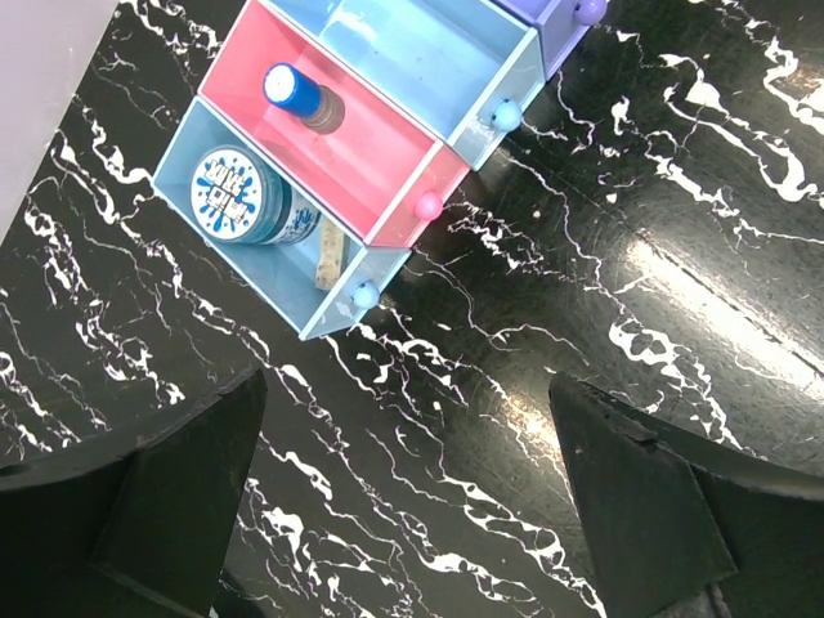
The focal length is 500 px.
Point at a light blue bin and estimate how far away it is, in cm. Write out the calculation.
Position in the image: (278, 271)
Endpoints: (164, 156), (363, 300)
Size in the image = √((363 - 164)² + (300 - 156)²) = 246 px
Physical size ≈ 17.5 cm
Distance from the camera = focal length · physical size / size in the image = 500 · 17.5 / 246 = 35.6 cm
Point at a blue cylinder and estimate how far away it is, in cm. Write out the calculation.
Position in the image: (290, 90)
Endpoints: (265, 76), (320, 104)
Size in the image = √((320 - 265)² + (104 - 76)²) = 62 px
Physical size ≈ 3.9 cm
Distance from the camera = focal length · physical size / size in the image = 500 · 3.9 / 62 = 31.5 cm
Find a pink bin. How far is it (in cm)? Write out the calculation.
Position in the image: (381, 173)
Endpoints: (222, 50), (435, 216)
Size in the image = √((435 - 222)² + (216 - 50)²) = 270 px
Physical size ≈ 18.1 cm
Distance from the camera = focal length · physical size / size in the image = 500 · 18.1 / 270 = 33.5 cm
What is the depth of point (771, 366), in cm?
30.6
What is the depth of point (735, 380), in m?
0.313
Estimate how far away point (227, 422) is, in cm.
11.9
